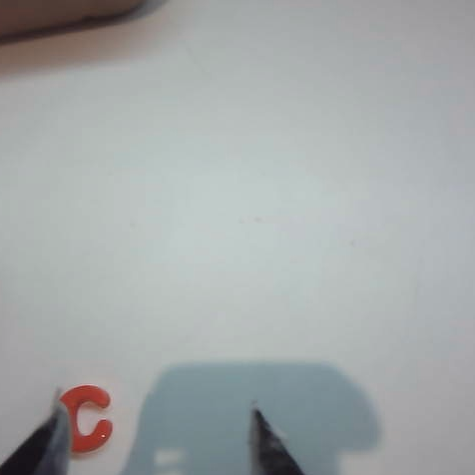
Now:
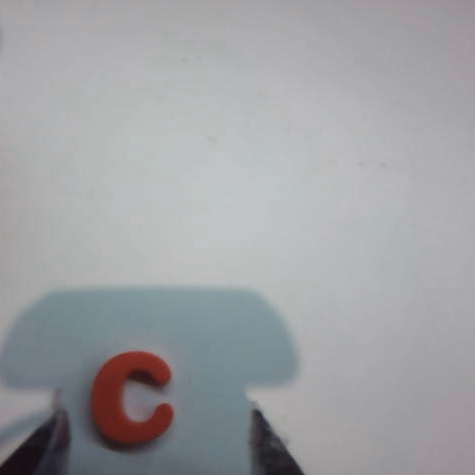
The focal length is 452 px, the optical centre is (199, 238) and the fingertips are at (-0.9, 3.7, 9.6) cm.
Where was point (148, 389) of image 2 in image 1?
[93, 411]
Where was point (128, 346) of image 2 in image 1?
[81, 383]
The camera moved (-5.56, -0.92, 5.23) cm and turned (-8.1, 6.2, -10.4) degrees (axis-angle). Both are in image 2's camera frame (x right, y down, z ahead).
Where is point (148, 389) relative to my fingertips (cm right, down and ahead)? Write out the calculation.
Match in image 1: (93, 411)
Lens distortion: small
Corrected for the turn = (93, 411) rotated by (8.1, -6.2, 10.4) degrees = (21, 320)
Shift in x = 21 - 148 = -127 px
Pixels from centre = 21 - 199 = -178 px
Depth = (focal length * move right - pixels from centre * move ahead) / shift = (452 * (-5.56) - (-178) * 5.23) / (-127) = (-2513.12 - (-930.94)) / (-127) = -1582.18 / (-127) = 12.5 cm
Right of the camera = (x - centre x) * depth / focal length = (148 - 199) * 12.5 / 452 = -1.4 cm
Down from the camera = (y - centre y) * depth / focal length = (389 - 238) * 12.5 / 452 = 4.2 cm
Offset = (right, down, depth) - fingertips = (-1.4, 4.2, 12.5) - (-0.9, 3.7, 9.6) = (-0.5, 0.5, 2.9) cm
If I closed now, would that point be between the fingertips? no
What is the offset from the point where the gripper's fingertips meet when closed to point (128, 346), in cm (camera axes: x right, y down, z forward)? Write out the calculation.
Match in image 1: (81, 383)
Lens distortion: small
Corrected for the turn = (81, 383) rotated by (8.1, -6.2, 10.4) degrees = (13, 292)
Shift in x = 13 - 128 = -115 px
Pixels from centre = 13 - 199 = -186 px
Depth = (focal length * move right - pixels from centre * move ahead) / shift = (452 * (-5.56) - (-186) * 5.23) / (-115) = (-2513.12 - (-972.78)) / (-115) = -1540.34 / (-115) = 13.4 cm
Right of the camera = (x - centre x) * depth / focal length = (128 - 199) * 13.4 / 452 = -2.1 cm
Down from the camera = (y - centre y) * depth / focal length = (346 - 238) * 13.4 / 452 = 3.2 cm
Offset = (right, down, depth) - fingertips = (-2.1, 3.2, 13.4) - (-0.9, 3.7, 9.6) = (-1.2, -0.5, 3.8) cm
If I closed now, would that point be between the fingertips? no
